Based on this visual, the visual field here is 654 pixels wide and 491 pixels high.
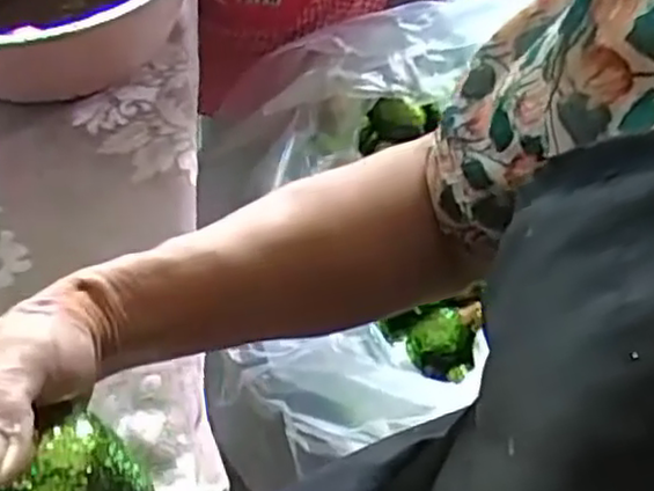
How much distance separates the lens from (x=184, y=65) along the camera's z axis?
662 millimetres

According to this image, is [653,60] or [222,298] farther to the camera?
[222,298]

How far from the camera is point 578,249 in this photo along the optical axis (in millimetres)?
221

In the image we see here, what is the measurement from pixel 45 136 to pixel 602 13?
471 mm

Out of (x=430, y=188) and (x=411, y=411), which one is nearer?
(x=430, y=188)

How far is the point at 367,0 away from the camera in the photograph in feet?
3.174

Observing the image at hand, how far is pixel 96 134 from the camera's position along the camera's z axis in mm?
604

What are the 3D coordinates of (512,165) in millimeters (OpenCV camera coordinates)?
(73, -32, 322)

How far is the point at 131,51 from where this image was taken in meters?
0.637

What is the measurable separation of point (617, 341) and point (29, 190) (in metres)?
0.473

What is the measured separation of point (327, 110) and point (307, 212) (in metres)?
0.543

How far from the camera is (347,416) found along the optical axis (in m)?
0.626

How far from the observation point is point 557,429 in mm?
193

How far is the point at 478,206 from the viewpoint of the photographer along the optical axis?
344 mm

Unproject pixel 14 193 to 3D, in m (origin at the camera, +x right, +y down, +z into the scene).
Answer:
(-0.231, -0.038, 0.560)

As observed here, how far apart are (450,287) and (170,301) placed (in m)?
0.153

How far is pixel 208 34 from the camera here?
36.74 inches

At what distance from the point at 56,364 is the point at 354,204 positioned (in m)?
0.167

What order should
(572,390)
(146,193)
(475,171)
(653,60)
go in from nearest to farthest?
(572,390)
(653,60)
(475,171)
(146,193)

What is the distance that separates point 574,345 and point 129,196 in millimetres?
424

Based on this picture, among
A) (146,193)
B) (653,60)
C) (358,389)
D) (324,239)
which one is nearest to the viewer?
(653,60)

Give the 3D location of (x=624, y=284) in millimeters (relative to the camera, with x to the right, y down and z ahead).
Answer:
(72, 9, 202)

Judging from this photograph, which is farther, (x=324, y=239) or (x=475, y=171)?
(x=324, y=239)
